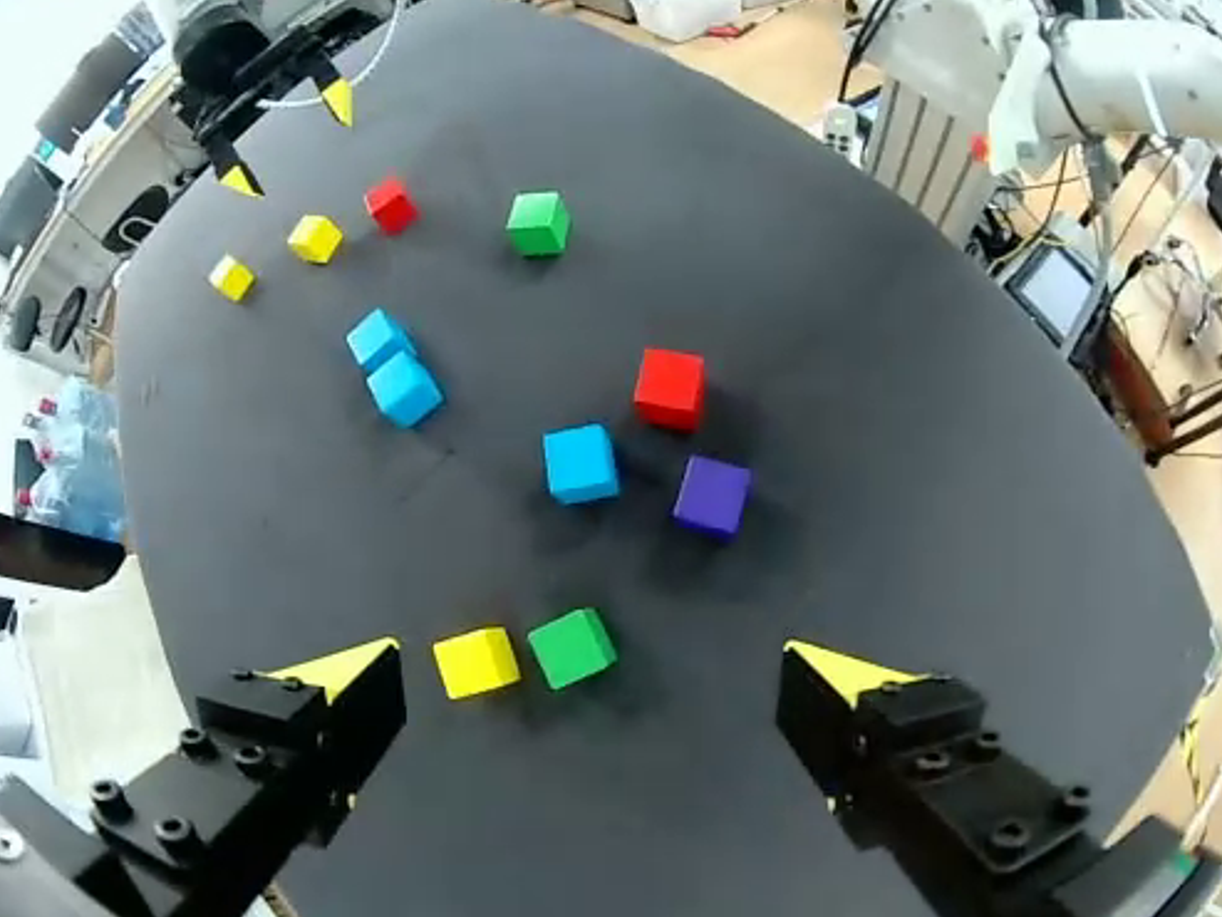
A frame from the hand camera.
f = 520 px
A person facing the same way as the camera: which side of the red cube near (668, 400) is the yellow cube near (474, 660) on for them, left or right? Return JSON.
Answer:
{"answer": "left"}
If I'm looking into the lens and want the yellow cube near (474, 660) moved next to the purple cube near (710, 499), do I move it to my left or right? Return JSON.
Answer:
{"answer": "left"}
If y coordinates were measured upward from the bottom edge of the photo, which of the red cube near (668, 400) or the green cube near (573, 648) would have the larger y? Return JSON.
Answer:
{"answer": "the red cube"}
After mirroring the image top-to-bottom, which would appear higher, the yellow cube near (474, 660) or the blue cube near (578, 454)? Return JSON.
Answer:
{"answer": "the yellow cube"}
